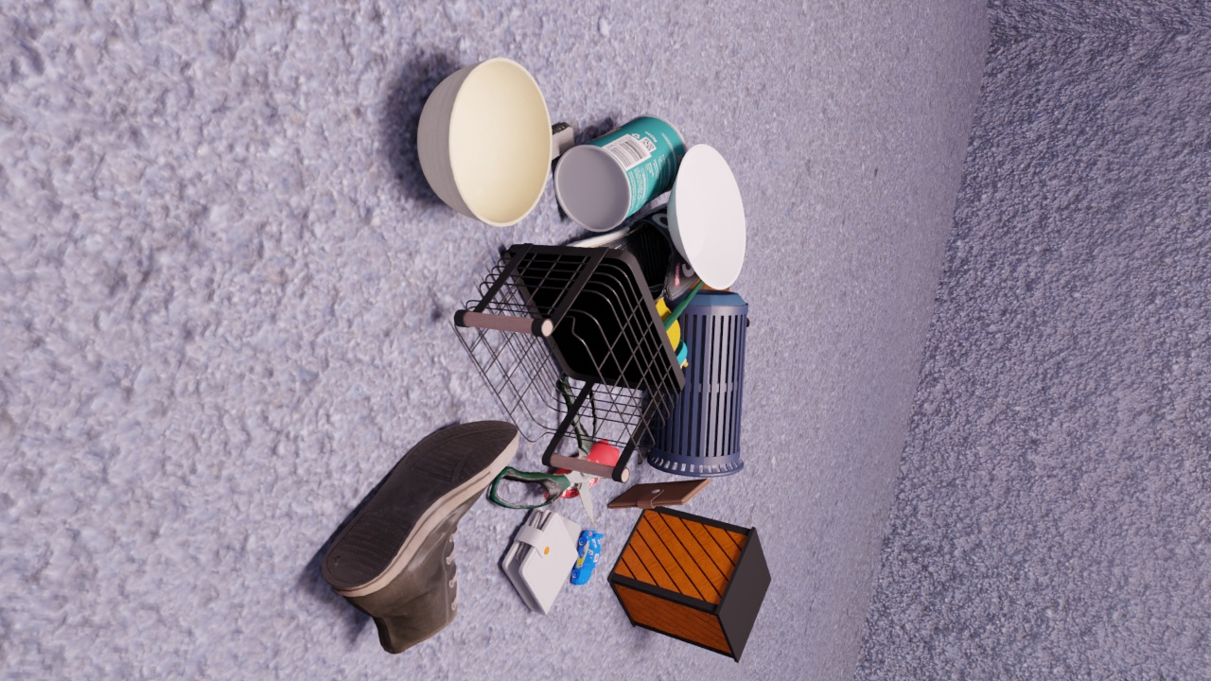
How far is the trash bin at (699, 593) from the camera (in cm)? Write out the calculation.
Edges: (620, 552), (762, 603)
Real size ≈ 22.0 cm
Apparent size = √((762 - 620)² + (603 - 552)²) = 151 px
Focal length ≈ 870 px
Depth = focal length × real size / apparent size = 870 × 22.0 / 151 = 126.8 cm
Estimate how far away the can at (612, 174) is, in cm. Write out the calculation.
Edges: (559, 206), (684, 144)
Real size ≈ 16.5 cm
Apparent size = √((684 - 559)² + (206 - 144)²) = 140 px
Depth = focal length × real size / apparent size = 870 × 16.5 / 140 = 102.5 cm
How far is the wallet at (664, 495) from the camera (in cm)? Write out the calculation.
Edges: (607, 506), (709, 480)
Real size ≈ 14.4 cm
Apparent size = √((709 - 607)² + (506 - 480)²) = 105 px
Depth = focal length × real size / apparent size = 870 × 14.4 / 105 = 119.3 cm
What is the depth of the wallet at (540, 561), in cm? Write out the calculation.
Edges: (571, 520), (525, 604)
Real size ≈ 11.6 cm
Apparent size = √((571 - 525)² + (604 - 520)²) = 96 px
Depth = focal length × real size / apparent size = 870 × 11.6 / 96 = 105.1 cm
